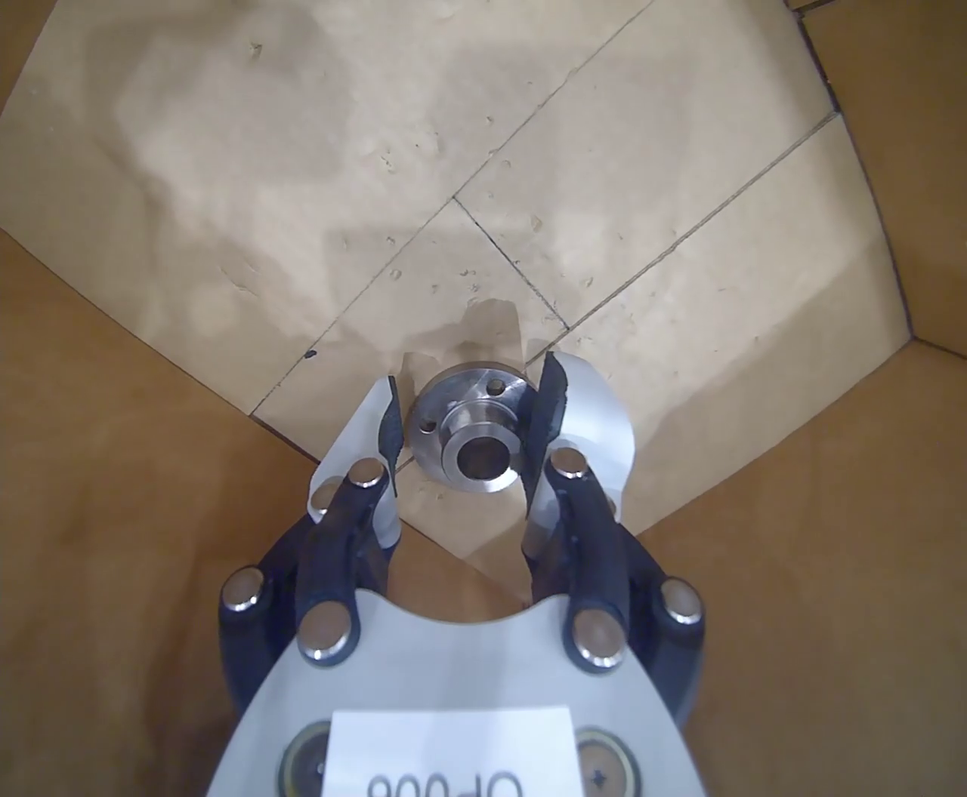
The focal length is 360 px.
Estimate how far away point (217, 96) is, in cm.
9.4
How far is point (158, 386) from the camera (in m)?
0.12
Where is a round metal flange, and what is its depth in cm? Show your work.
Position in the image: (464, 419)
Opposite edges: (455, 488), (479, 362)
Size in the image = √((479 − 455)² + (488 − 362)²) = 128 px
Physical size ≈ 4.6 cm
Depth = focal length × physical size ÷ size in the image = 360 × 4.6 ÷ 128 = 12.9 cm
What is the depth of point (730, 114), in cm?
10.2
